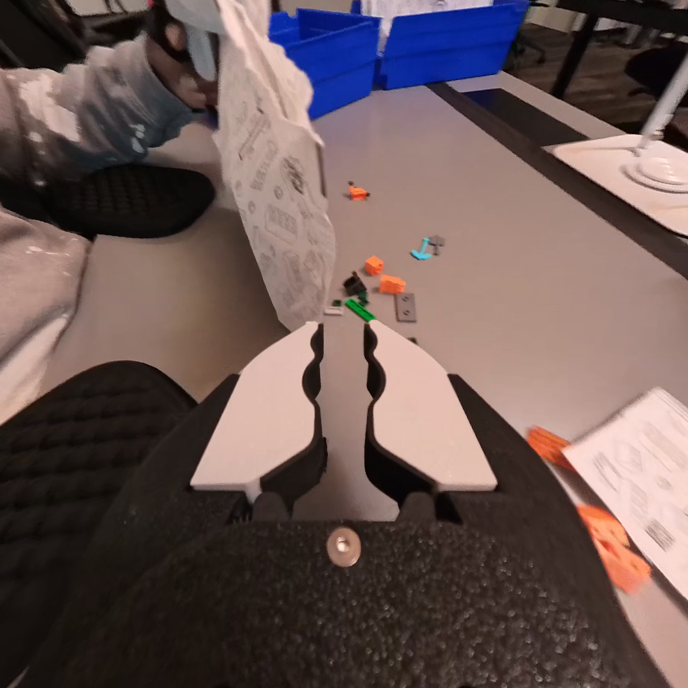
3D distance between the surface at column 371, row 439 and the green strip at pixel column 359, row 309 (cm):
18.9
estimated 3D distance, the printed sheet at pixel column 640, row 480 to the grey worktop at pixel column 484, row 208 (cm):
29.8
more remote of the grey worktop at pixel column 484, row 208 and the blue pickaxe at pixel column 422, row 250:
grey worktop
